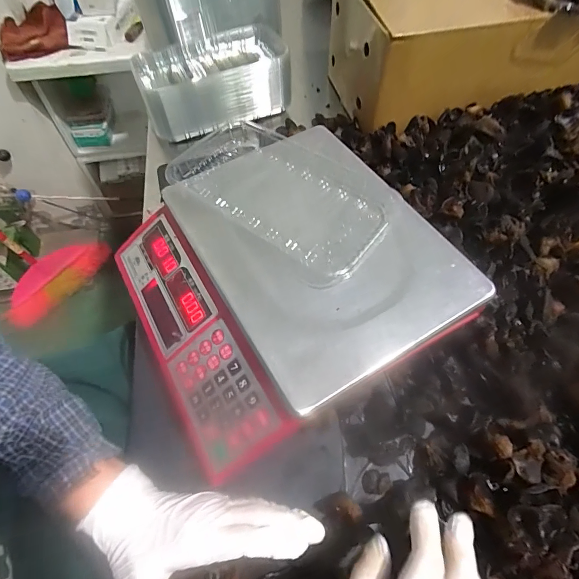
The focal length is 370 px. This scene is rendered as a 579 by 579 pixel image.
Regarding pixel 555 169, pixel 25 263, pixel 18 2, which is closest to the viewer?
pixel 555 169

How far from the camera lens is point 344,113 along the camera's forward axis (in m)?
0.628

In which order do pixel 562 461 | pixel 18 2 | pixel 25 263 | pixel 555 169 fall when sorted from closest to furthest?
1. pixel 562 461
2. pixel 555 169
3. pixel 18 2
4. pixel 25 263

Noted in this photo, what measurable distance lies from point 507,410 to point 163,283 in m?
0.382

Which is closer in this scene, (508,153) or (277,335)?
(277,335)

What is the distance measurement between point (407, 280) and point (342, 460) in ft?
0.619

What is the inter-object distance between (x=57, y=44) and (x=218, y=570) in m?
1.158

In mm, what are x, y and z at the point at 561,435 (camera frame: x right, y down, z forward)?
(257, 137, 348)

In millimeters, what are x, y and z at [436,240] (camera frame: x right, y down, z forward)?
(143, -48, 359)

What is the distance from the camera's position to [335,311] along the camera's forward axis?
33.1 centimetres

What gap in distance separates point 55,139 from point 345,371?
1.271 metres

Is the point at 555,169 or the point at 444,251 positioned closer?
the point at 444,251

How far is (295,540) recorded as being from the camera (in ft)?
0.924

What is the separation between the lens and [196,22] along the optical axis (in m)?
0.552

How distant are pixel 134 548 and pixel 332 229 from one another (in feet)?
1.044

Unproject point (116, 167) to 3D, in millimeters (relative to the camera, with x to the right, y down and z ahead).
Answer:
(-598, -422, 1273)

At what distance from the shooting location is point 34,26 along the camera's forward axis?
3.007 ft

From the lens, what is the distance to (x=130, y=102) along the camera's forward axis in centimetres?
112.7

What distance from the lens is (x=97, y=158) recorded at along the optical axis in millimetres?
1237

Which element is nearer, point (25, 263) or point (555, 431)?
point (555, 431)

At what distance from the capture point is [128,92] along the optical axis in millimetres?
1054

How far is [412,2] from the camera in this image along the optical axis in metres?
0.535

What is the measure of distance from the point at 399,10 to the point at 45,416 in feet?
2.200
